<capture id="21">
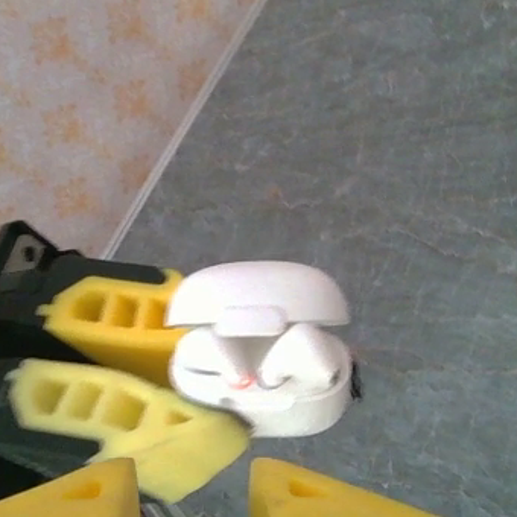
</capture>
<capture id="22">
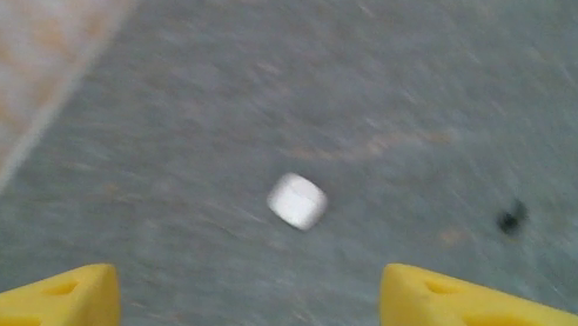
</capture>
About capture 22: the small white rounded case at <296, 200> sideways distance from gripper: 47 millimetres to the right
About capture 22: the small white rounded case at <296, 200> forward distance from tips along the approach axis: 298 millimetres
